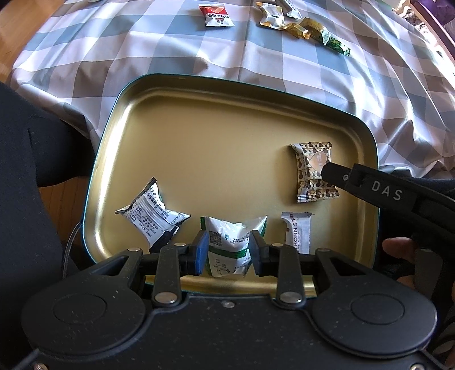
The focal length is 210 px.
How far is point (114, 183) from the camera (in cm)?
19.6
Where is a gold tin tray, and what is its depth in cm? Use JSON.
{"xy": [199, 119], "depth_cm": 22.4}
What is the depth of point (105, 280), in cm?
6.1
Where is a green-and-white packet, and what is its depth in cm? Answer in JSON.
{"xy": [227, 239], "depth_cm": 16.8}
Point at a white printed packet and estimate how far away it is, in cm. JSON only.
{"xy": [153, 213], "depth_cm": 17.2}
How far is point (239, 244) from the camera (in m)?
0.169
